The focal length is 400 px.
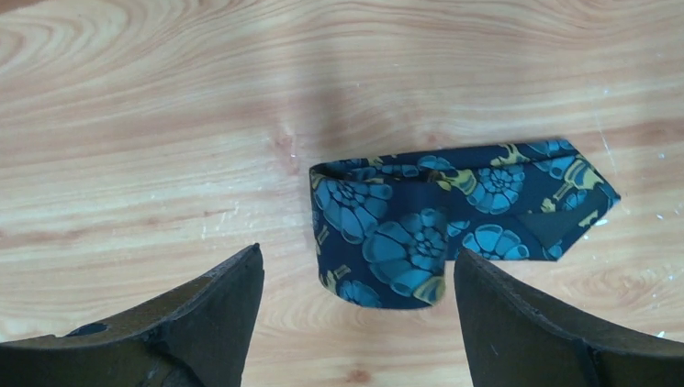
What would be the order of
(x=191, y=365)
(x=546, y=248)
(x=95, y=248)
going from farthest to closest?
(x=95, y=248), (x=546, y=248), (x=191, y=365)

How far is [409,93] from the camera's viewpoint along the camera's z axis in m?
0.242

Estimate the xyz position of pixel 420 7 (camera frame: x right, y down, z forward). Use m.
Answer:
(0.046, -0.108, 0.232)

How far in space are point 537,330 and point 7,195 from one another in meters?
0.327

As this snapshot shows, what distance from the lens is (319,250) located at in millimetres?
219

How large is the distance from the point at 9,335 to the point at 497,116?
373 mm

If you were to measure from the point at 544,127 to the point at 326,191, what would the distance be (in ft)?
0.472

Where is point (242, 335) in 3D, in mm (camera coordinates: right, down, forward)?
(-30, 44, 122)

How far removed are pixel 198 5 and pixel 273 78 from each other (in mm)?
59

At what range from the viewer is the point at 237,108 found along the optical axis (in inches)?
9.87

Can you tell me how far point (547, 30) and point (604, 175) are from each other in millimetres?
97

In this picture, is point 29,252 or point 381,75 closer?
point 381,75

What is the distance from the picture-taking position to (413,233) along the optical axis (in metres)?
0.186

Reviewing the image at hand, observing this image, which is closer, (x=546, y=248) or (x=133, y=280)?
(x=546, y=248)

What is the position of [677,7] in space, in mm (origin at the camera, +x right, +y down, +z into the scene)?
(194, -108, 222)

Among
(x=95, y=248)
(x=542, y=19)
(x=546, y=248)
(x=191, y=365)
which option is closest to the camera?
(x=191, y=365)

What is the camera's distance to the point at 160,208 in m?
0.267

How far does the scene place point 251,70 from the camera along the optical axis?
0.245 m

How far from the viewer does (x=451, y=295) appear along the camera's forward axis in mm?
267

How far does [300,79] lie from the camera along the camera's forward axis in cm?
24.4

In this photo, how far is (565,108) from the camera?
0.778 ft

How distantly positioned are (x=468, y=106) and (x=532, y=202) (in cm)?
7.1

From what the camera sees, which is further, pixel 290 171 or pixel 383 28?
pixel 290 171
